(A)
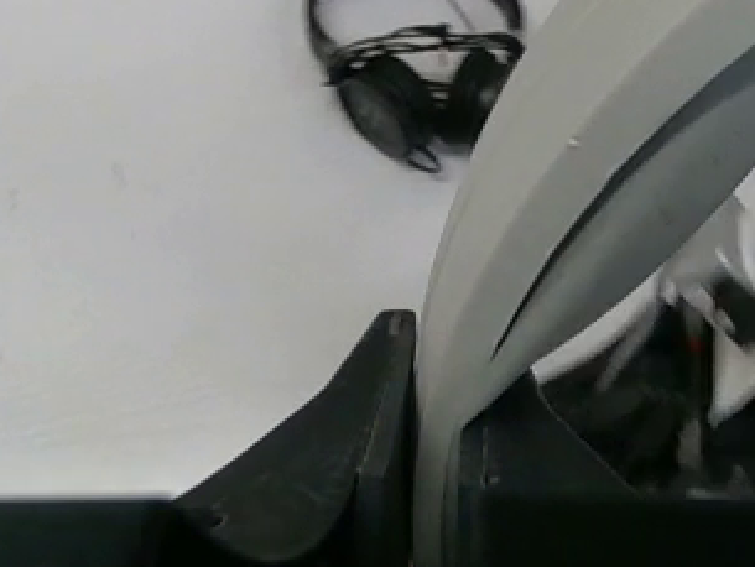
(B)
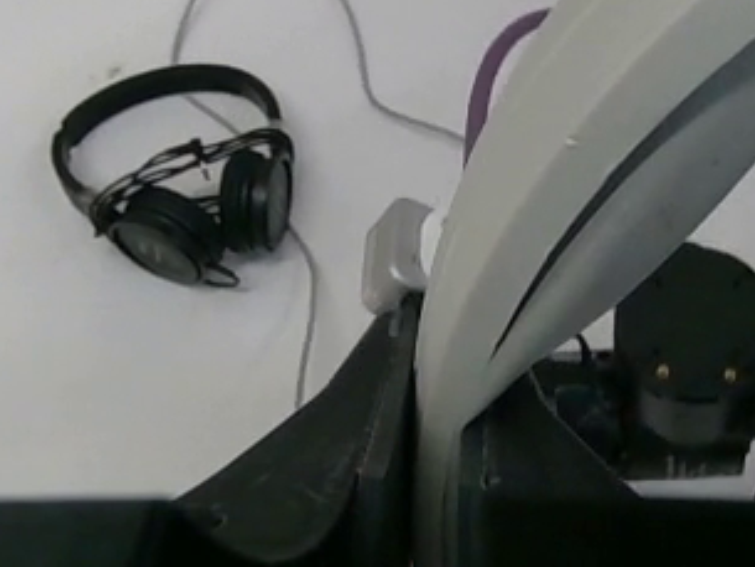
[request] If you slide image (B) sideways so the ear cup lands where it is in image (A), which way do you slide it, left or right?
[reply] right
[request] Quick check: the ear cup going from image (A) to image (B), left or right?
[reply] left
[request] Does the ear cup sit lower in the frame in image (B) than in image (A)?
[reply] yes
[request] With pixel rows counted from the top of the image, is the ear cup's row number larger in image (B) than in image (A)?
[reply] yes
